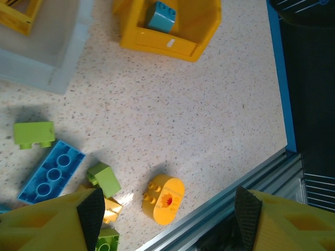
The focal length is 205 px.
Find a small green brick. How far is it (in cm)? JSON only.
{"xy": [103, 179], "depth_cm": 22.1}
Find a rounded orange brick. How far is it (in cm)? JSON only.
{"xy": [164, 198], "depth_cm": 26.5}
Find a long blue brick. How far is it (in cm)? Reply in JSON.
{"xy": [51, 170], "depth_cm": 20.4}
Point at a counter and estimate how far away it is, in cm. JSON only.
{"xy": [220, 114], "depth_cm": 37.7}
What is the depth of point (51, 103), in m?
0.220
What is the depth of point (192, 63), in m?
0.339
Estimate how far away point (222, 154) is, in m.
0.379
